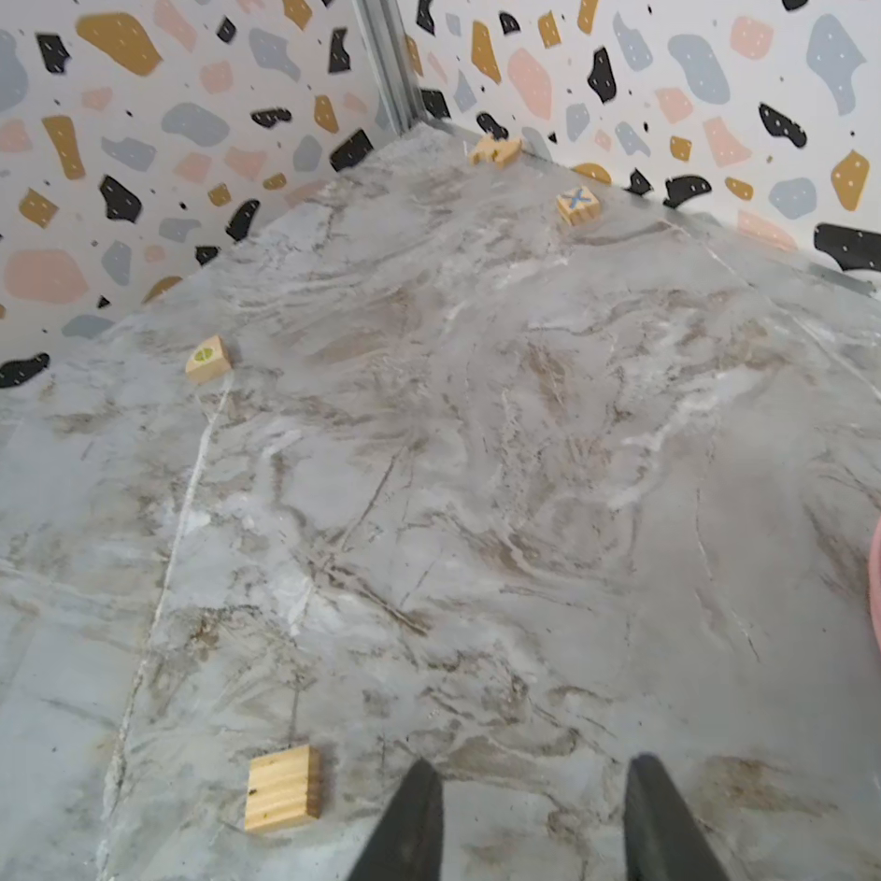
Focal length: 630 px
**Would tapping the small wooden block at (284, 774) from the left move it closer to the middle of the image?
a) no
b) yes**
b

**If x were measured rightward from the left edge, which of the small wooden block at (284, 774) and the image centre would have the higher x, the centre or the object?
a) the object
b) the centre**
b

